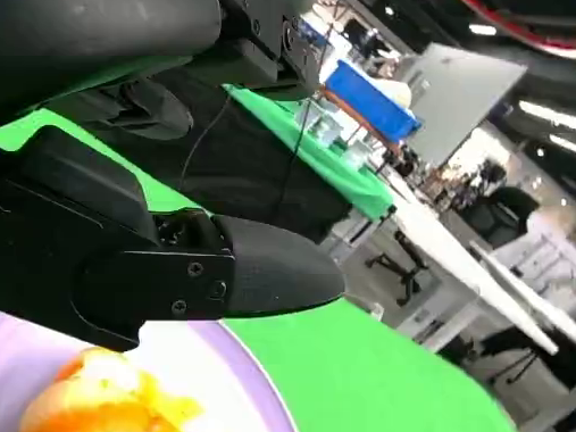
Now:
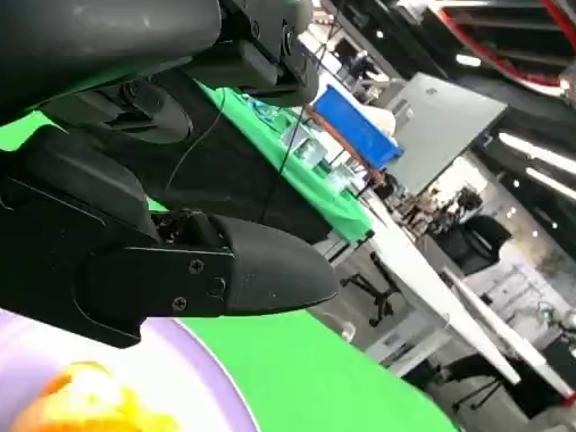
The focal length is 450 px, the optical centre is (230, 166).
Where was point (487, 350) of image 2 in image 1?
[523, 322]
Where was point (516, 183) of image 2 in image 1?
[540, 152]
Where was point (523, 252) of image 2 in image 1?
[551, 222]
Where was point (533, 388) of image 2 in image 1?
[572, 358]
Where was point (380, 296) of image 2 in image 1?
[406, 274]
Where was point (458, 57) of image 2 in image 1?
[472, 27]
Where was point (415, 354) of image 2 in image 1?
[446, 330]
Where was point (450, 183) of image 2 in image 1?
[471, 156]
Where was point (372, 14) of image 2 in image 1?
out of view
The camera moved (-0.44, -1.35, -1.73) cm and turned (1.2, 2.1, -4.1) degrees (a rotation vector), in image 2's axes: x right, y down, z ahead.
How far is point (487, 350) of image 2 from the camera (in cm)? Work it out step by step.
Same point in image 1: (523, 322)
Lens distortion: too large to triangulate
Depth by eye ≈ 116.1 cm
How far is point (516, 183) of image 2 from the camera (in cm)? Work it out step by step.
Same point in image 1: (540, 152)
Lens distortion: small
With the camera's turn undone = (540, 152) rotated by (-1.2, -2.1, 4.1) degrees = (516, 183)
Parallax in x = 516 − 516 = 0 px, too small to triangulate
Depth by eye ≈ 551.3 cm
